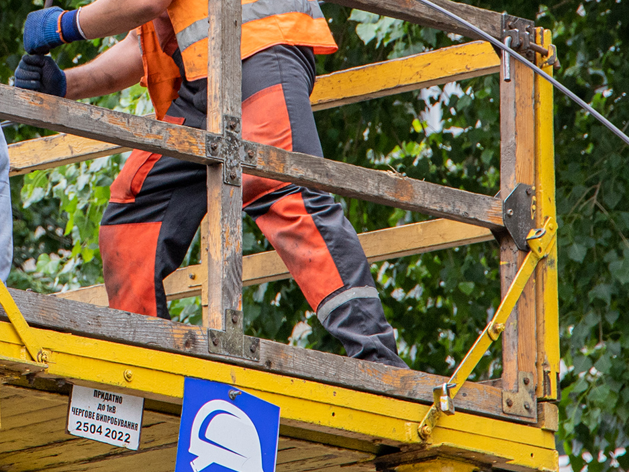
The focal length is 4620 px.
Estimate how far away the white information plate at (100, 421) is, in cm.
1068.7
